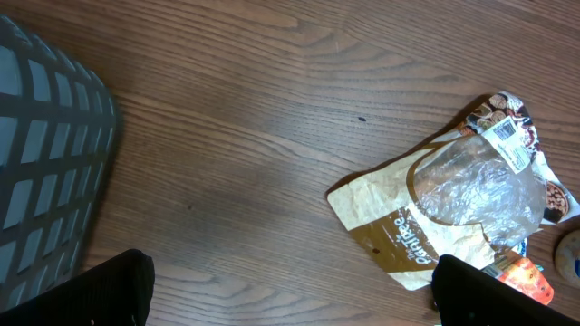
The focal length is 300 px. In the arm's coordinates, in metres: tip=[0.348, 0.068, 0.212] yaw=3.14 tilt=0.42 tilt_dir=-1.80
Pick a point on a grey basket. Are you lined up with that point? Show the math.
Grey basket: at (59, 116)
Where the gripper would land: (269, 184)
Gap right in the image: about -0.134 m
Gap up in the image: about 0.057 m
Image right, in the arm's axes = (cos(yaw), sin(yaw)) = (cos(3.14), sin(3.14)) = (-1.000, 0.002)
Image up, in the arm's axes = (-sin(yaw), cos(yaw)) = (-0.002, -1.000)
Move = gap right * image right + gap up * image up = -0.134 * (-1.000, 0.002) + 0.057 * (-0.002, -1.000) = (0.134, -0.057) m
New position = tip + move = (0.348, 0.068) + (0.134, -0.057) = (0.482, 0.011) m
Distance to move = sqrt(0.134^2 + (-0.057)^2) = 0.146 m
Lined up (within 0.02 m)? 0.146 >= 0.02, so no
